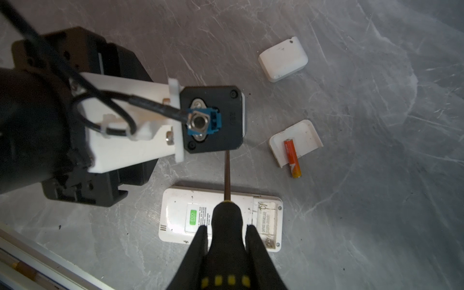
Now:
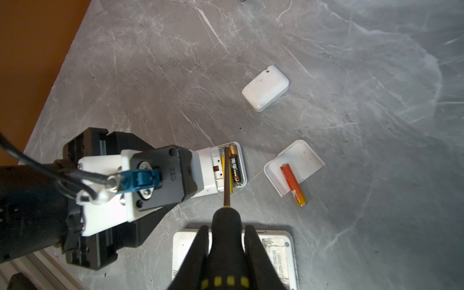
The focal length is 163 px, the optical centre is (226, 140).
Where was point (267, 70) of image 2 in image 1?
[291, 40]
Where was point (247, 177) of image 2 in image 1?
[249, 145]
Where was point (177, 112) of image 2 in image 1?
[176, 54]
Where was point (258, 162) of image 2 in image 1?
[262, 132]
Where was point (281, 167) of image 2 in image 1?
[285, 142]
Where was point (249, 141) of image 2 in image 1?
[257, 110]
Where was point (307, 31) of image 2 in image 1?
[332, 13]
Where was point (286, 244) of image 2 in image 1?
[279, 208]
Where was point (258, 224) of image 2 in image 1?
[253, 188]
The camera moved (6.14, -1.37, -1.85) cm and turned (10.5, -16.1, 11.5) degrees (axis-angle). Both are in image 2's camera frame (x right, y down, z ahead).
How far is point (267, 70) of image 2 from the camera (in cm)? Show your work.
In image 1: (291, 40)
Lens distortion: small, but non-square pixels can throw off triangulation
Depth ~ 21.3 cm
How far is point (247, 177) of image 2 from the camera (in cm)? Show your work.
In image 1: (249, 145)
Lens distortion: small
With the camera's turn undone = (249, 145) rotated by (-10.5, 16.1, -11.5) degrees = (304, 167)
Disparity in x = 304 - 247 = 57 px
Pixels from centre = 304 - 226 = 78 px
Depth = (focal length * move right - pixels from centre * move ahead) / disparity = (163 * 6.14 - 78 * (-1.85)) / 57 = (1000.82 - (-144.3)) / 57 = 1145.12 / 57 = 20.1 cm
